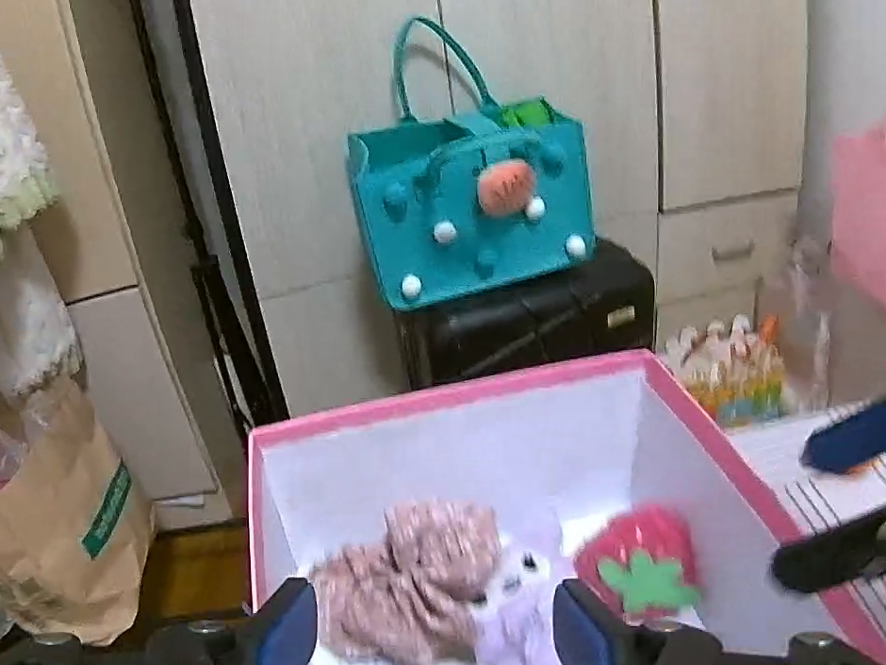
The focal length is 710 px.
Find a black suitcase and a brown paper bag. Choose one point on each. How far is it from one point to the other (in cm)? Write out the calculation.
Black suitcase: pixel (599, 305), depth ≈ 92.4 cm
Brown paper bag: pixel (60, 543), depth ≈ 88.6 cm
Offset in the image plane ≈ 81.7 cm
Depth offset = 92.4 - 88.6 = 3.8 cm
Distance = √(offset in the image plane² + depth offset²) = √(81.7² + 3.8²) = 81.8 cm
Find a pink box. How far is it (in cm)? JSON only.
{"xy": [589, 437], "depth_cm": 36.2}
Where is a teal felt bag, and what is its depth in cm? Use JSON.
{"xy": [468, 202], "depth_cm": 82.5}
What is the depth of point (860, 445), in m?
0.210
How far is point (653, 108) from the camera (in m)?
1.010
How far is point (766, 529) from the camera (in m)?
0.259
